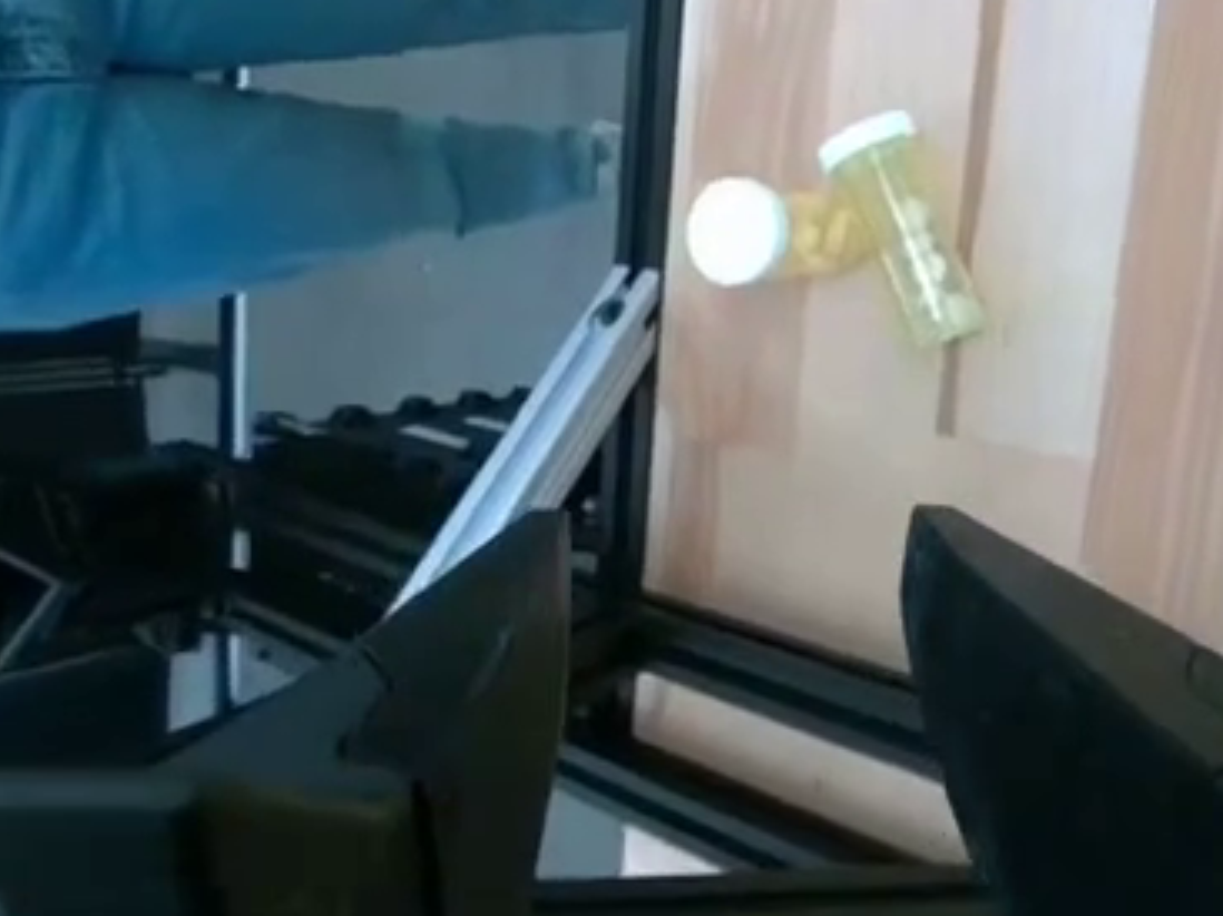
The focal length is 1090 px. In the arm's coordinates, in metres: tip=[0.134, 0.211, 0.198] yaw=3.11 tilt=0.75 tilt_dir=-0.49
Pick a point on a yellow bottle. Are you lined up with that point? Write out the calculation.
Yellow bottle: pixel (873, 152)
Spot straight below the gripper: (1214, 416)
Error right in the picture ≈ -0.078 m
Error up in the picture ≈ 0.069 m
Picture right, in the arm's axes = (cos(yaw), sin(yaw)) = (cos(3.11), sin(3.11)) = (-1.000, 0.032)
Picture up, in the arm's axes = (-sin(yaw), cos(yaw)) = (-0.032, -1.000)
Move = error right × picture right + error up × picture up = -0.078 × (-1.000, 0.032) + 0.069 × (-0.032, -1.000) = (0.076, -0.071) m
New position = tip + move = (0.134, 0.211) + (0.076, -0.071) = (0.210, 0.140) m
Length of the move = √(0.076² + (-0.071)²) = 0.104 m
Lined up (within 0.02 m)? 0.104 ≥ 0.02, so no
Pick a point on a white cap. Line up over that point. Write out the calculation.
White cap: pixel (740, 212)
Spot straight below the gripper: (1214, 416)
Error right in the picture ≈ -0.095 m
Error up in the picture ≈ 0.050 m
Picture right, in the arm's axes = (cos(yaw), sin(yaw)) = (cos(3.11), sin(3.11)) = (-1.000, 0.032)
Picture up, in the arm's axes = (-sin(yaw), cos(yaw)) = (-0.032, -1.000)
Move = error right × picture right + error up × picture up = -0.095 × (-1.000, 0.032) + 0.050 × (-0.032, -1.000) = (0.093, -0.053) m
New position = tip + move = (0.134, 0.211) + (0.093, -0.053) = (0.227, 0.158) m
Length of the move = √(0.093² + (-0.053)²) = 0.107 m
Lined up already (within 0.02 m)? 0.107 ≥ 0.02, so no
